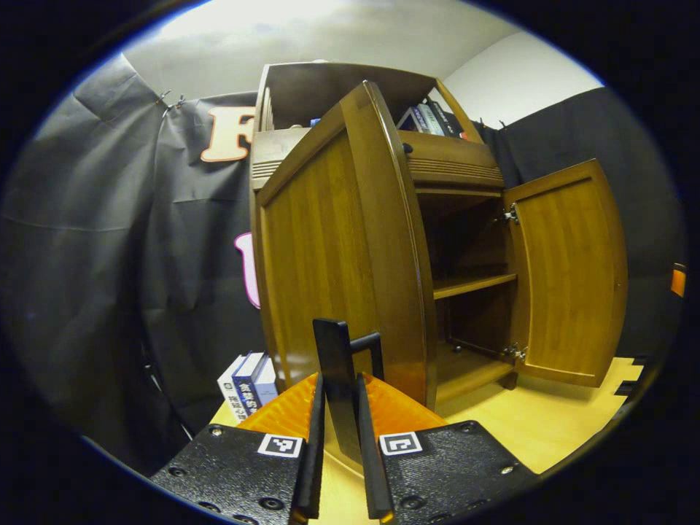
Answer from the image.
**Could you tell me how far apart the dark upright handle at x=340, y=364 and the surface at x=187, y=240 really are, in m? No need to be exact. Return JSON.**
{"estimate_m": 0.70}

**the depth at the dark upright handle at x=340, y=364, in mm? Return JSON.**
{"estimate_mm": 114}

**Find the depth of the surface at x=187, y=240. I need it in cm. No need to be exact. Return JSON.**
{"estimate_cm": 59}

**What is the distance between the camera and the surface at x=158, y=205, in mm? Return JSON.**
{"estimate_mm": 521}

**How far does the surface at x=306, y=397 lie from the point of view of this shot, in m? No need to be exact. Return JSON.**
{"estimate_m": 0.10}

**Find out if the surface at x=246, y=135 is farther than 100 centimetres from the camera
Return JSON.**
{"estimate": false}

